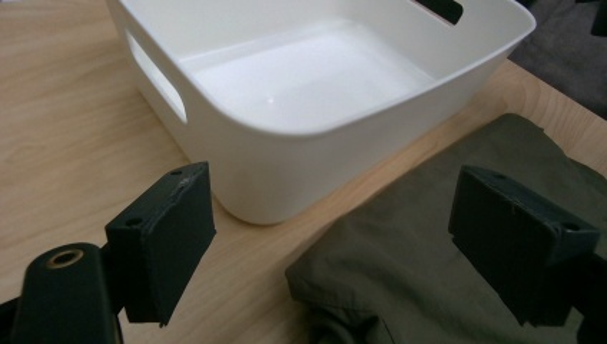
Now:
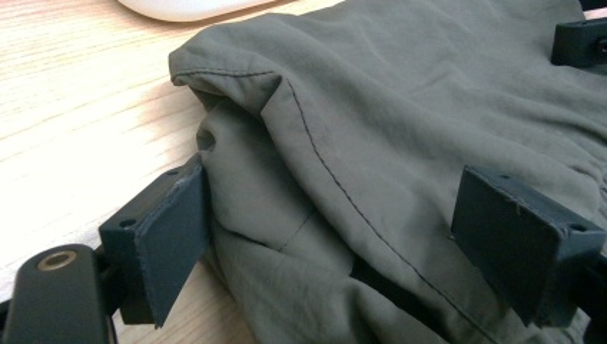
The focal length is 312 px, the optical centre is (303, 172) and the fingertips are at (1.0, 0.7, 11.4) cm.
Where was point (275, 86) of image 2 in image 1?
[373, 322]
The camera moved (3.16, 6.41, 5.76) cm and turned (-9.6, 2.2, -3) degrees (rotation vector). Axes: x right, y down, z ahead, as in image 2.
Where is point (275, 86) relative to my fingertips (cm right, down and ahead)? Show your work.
Match in image 1: (373, 322)
Lens distortion: small
With the camera's turn undone = (373, 322) rotated by (9.6, -2.2, 3) degrees = (350, 264)
Shift in y = 264 - 86 = 178 px
Pixels from centre = 264 - 172 = 92 px
Depth = (focal length * move down - pixels from centre * move ahead) / shift = (312 * 6.41 - 92 * 5.76) / 178 = (1999.92 - 529.92) / 178 = 1470 / 178 = 8.3 cm
Right of the camera = (x - centre x) * depth / focal length = (275 - 303) * 8.3 / 312 = -0.7 cm
Down from the camera = (y - centre y) * depth / focal length = (86 - 172) * 8.3 / 312 = -2.3 cm
From the fingertips = (right, down, depth) - fingertips = (-0.7, -2.3, 8.3) - (1.0, 0.7, 11.4) = (-1.7, -3.0, -3.1) cm
Between the fingers? no
